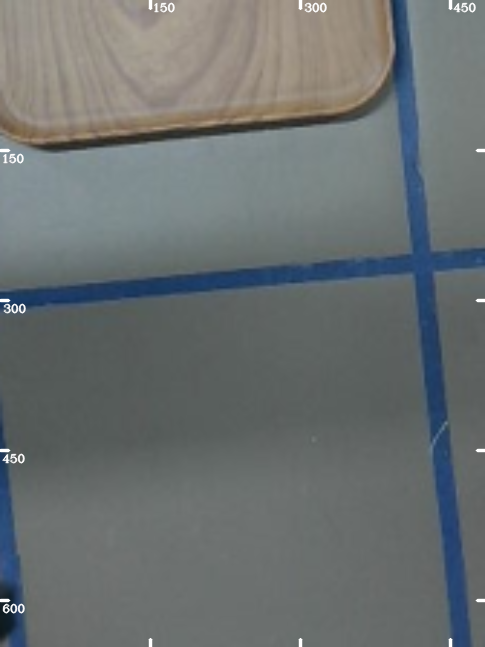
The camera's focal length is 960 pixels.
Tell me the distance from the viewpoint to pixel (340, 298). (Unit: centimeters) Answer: It's about 50.9 centimetres away.
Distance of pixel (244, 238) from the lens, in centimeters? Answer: 51.4 centimetres or so.
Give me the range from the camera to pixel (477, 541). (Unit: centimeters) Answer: 51.3 centimetres.
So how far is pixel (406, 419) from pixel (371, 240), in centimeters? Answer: Close to 9.6 centimetres.
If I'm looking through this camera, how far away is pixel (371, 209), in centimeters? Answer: 50.0 centimetres or so.
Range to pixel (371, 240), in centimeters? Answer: Looks like 50.2 centimetres.
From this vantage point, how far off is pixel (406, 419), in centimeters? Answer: 51.1 centimetres.
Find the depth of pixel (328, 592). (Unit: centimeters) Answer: Roughly 53.1 centimetres.
